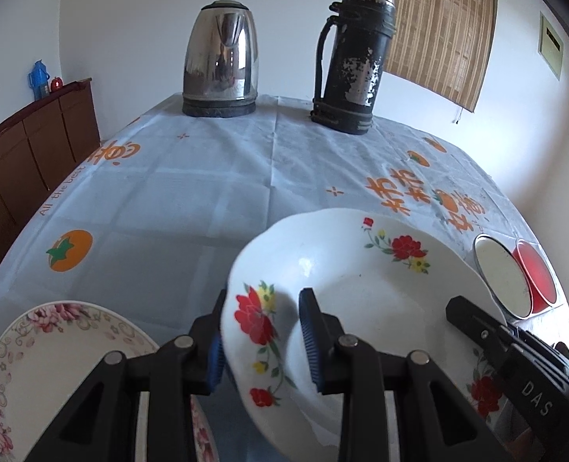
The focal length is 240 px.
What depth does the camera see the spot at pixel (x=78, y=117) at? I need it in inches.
52 inches

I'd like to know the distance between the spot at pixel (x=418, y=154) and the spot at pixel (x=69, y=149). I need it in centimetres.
232 centimetres

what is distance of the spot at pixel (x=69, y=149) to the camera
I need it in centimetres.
133 centimetres

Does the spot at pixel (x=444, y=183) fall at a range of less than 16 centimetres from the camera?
Nope

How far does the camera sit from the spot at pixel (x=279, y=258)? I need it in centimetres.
14 centimetres

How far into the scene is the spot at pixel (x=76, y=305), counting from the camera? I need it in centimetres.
10 centimetres

